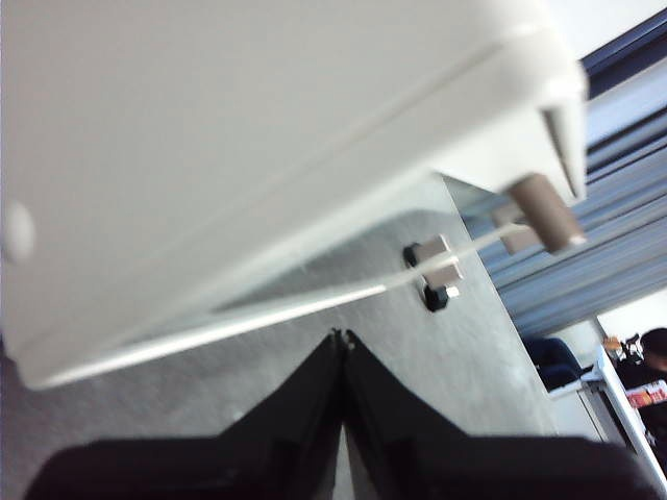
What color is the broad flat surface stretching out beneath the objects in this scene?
The broad flat surface is grey.
Range to the spot at pixel (253, 201)? A rough figure will do.
The depth is 11 cm.
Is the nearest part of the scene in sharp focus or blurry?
Blurry
Give me the depth of the point at (548, 208). A rough figure will do.
It's about 17 cm away.
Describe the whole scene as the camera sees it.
A large white object with a pale bar and a brown cylindrical end fills the upper left of a tilted view, above a grey surface. Dark gripper fingers reach in from the bottom edge. Blue hanging folds like curtains and some clutter appear in the background on the right.
